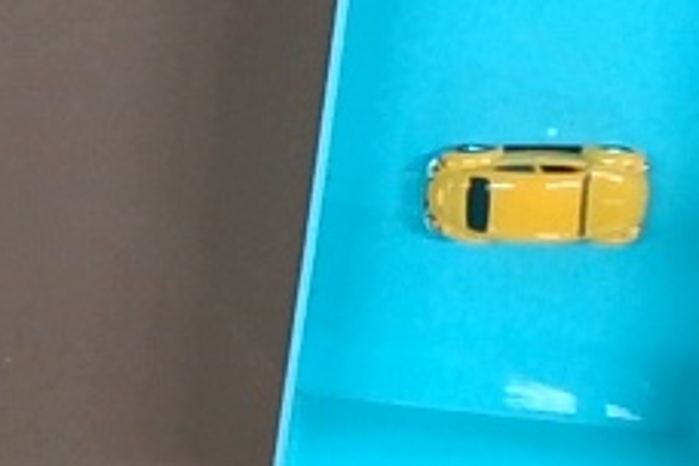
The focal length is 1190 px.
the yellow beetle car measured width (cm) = 4.7
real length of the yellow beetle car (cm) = 10.5
